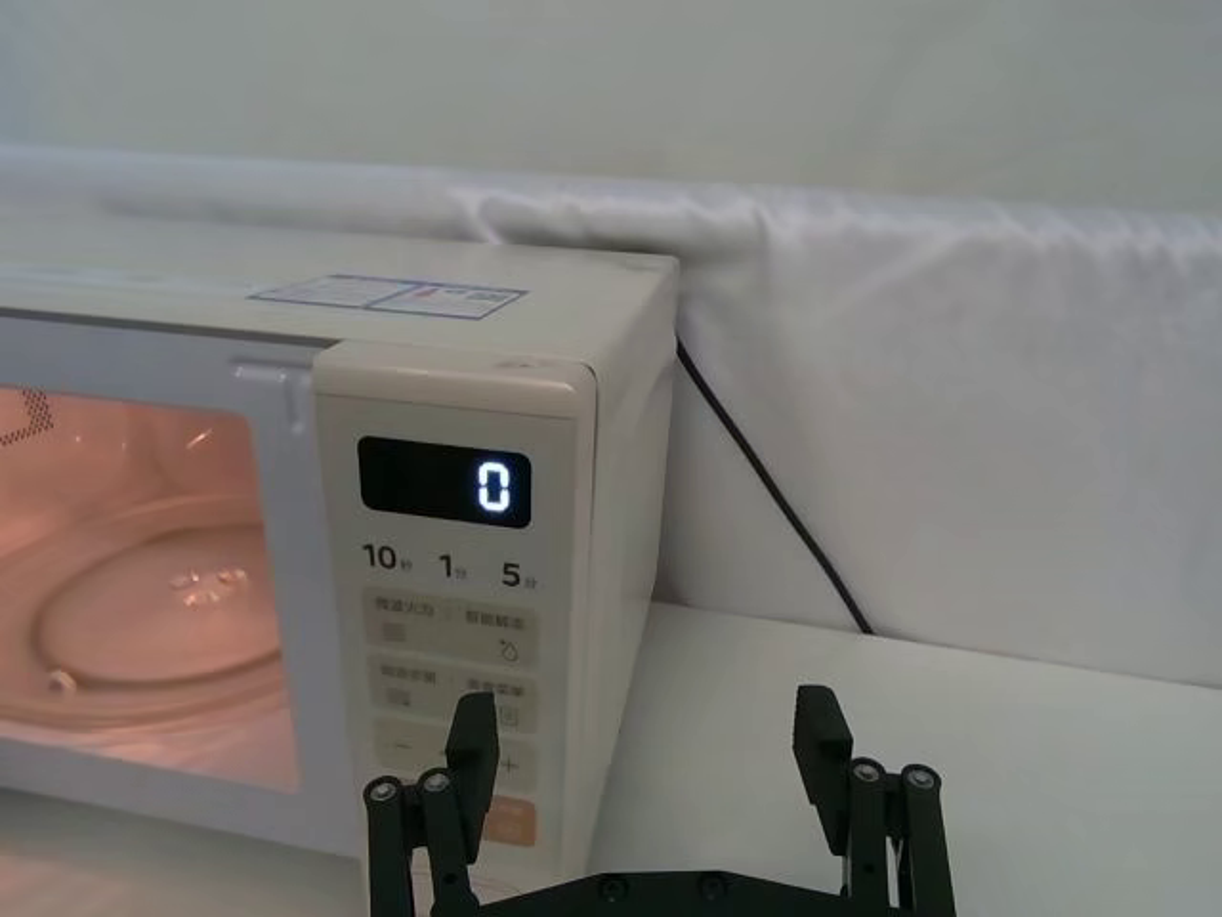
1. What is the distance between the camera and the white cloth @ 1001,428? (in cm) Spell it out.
forty-seven centimetres
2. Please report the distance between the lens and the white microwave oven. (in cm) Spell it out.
twenty-three centimetres
